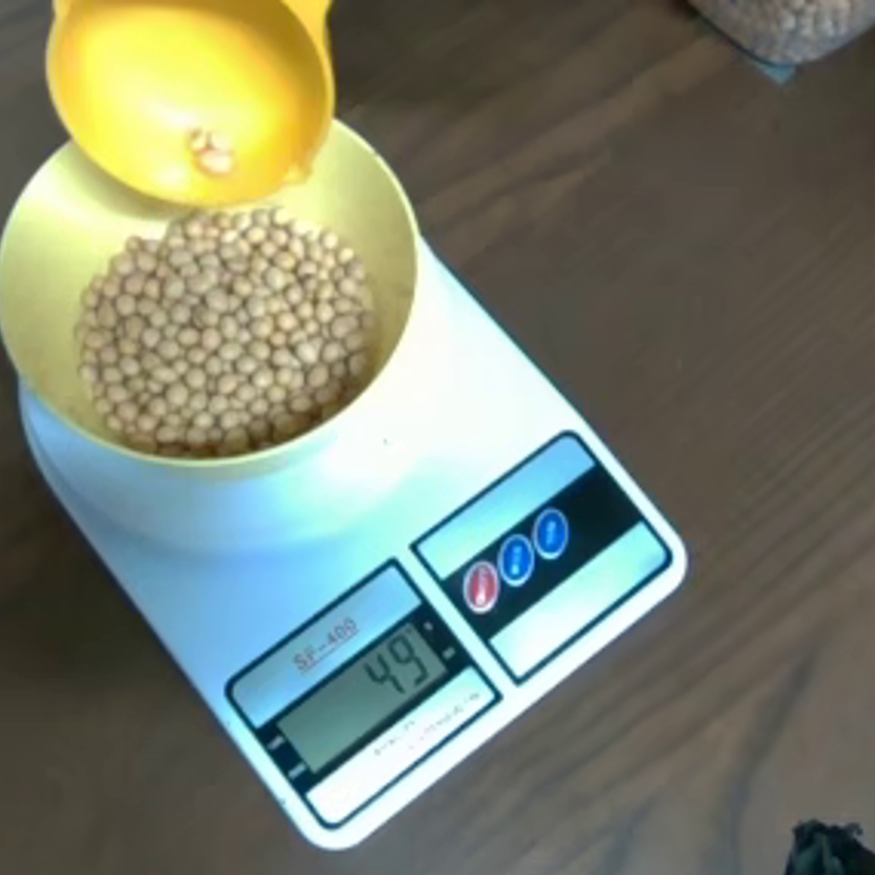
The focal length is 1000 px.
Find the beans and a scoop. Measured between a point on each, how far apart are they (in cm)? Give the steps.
Beans: pixel (222, 320), depth ≈ 30.7 cm
Scoop: pixel (191, 96), depth ≈ 24.9 cm
Difference across the image ≈ 4.3 cm
Depth difference = 30.7 - 24.9 = 5.8 cm
Distance = sqrt(difference across the image^2 + depth difference^2) = sqrt(4.3^2 + 5.8^2) = 7.2 cm
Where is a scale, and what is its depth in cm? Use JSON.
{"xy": [437, 471], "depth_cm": 32.3}
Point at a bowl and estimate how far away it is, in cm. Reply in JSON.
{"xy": [23, 283], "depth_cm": 28.5}
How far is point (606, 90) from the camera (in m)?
0.394
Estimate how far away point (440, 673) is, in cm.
31.0
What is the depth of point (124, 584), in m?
0.314
